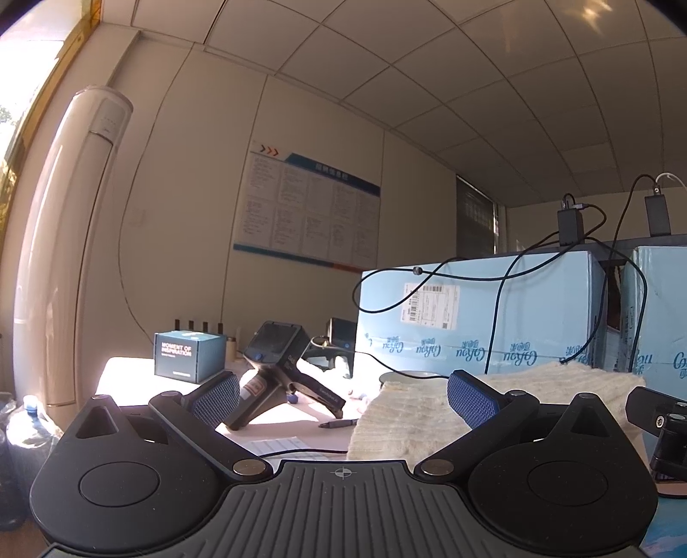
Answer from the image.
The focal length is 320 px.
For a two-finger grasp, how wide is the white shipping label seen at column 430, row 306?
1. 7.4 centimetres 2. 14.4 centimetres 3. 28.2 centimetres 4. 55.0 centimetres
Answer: 1. 7.4 centimetres
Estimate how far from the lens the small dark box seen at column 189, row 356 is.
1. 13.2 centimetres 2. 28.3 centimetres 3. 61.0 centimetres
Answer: 3. 61.0 centimetres
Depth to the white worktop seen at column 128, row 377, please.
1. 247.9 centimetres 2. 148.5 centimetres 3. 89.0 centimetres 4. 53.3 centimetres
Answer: 4. 53.3 centimetres
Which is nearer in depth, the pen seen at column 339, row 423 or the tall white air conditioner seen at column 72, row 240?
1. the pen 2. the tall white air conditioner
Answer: 1. the pen
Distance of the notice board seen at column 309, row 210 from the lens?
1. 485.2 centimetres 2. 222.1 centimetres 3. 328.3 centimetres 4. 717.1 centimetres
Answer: 2. 222.1 centimetres
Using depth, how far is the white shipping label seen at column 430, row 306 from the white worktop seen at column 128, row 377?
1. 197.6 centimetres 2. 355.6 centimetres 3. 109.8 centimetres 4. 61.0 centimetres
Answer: 4. 61.0 centimetres
